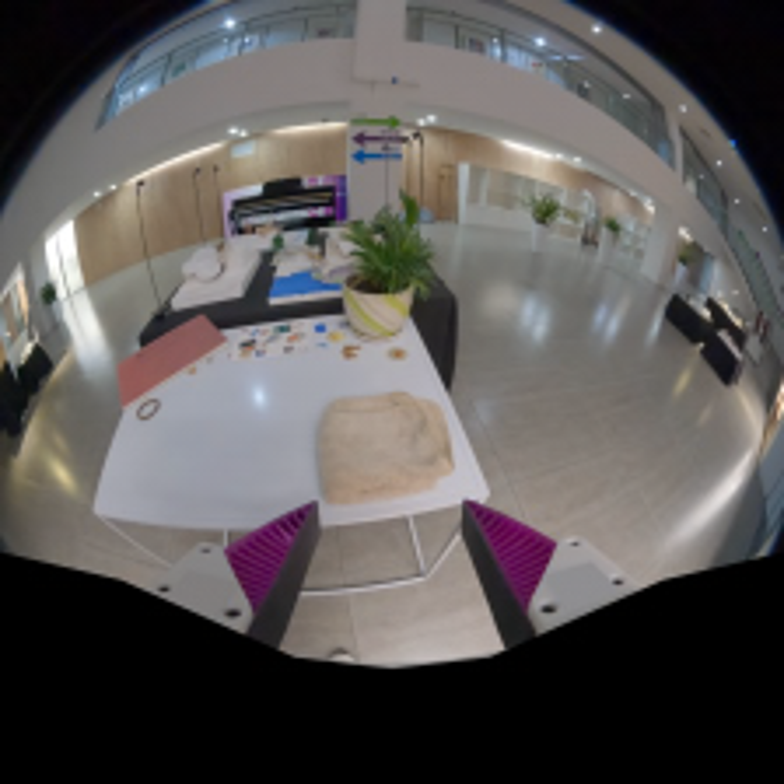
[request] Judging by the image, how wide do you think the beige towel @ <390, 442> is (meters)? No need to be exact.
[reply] Approx. 0.22 meters
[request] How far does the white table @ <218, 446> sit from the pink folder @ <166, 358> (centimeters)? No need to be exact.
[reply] Approx. 42 centimeters
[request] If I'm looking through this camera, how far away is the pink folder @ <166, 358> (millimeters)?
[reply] Approx. 704 millimeters
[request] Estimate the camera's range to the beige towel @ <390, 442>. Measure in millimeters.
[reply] Approx. 524 millimeters
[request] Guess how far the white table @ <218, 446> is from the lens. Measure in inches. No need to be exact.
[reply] Approx. 21 inches
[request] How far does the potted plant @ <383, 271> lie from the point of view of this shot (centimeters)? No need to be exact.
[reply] Approx. 66 centimeters
